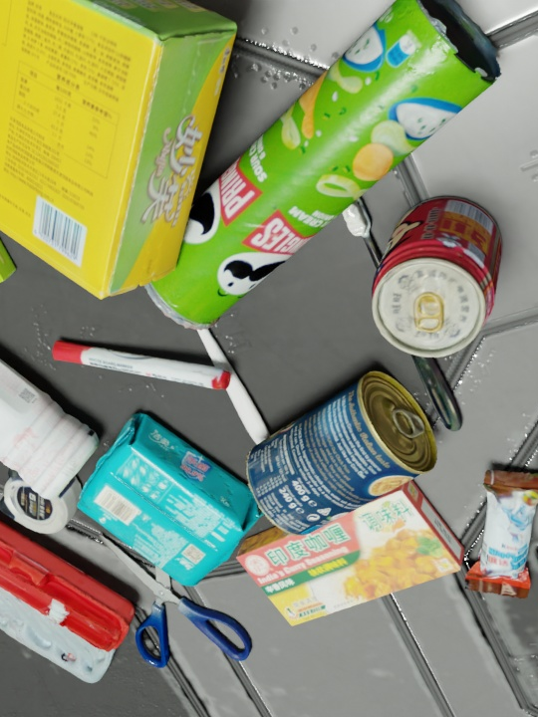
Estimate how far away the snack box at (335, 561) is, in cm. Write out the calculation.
Edges: (257, 584), (445, 521)
Physical size across the line of sight ≈ 15.2 cm
Size in the image = √((445 − 257)² + (584 − 521)²) = 198 px
Focal length ≈ 910 px
Distance = focal length × physical size / size in the image = 910 × 15.2 / 198 = 69.9 cm
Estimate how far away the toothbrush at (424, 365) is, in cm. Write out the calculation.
Edges: (352, 204), (457, 430)
Physical size across the line of sight ≈ 16.3 cm
Size in the image = √((457 − 352)² + (430 − 204)²) = 249 px
Distance = focal length × physical size / size in the image = 910 × 16.3 / 249 = 59.6 cm
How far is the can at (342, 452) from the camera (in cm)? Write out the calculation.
Edges: (261, 510), (420, 406)
Physical size across the line of sight ≈ 13.1 cm
Size in the image = √((420 − 261)² + (510 − 406)²) = 190 px
Distance = focal length × physical size / size in the image = 910 × 13.1 / 190 = 62.7 cm
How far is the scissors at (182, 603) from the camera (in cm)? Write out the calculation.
Edges: (98, 538), (250, 637)
Physical size across the line of sight ≈ 16.2 cm
Size in the image = √((250 − 98)² + (637 − 538)²) = 181 px
Distance = focal length × physical size / size in the image = 910 × 16.2 / 181 = 81.4 cm
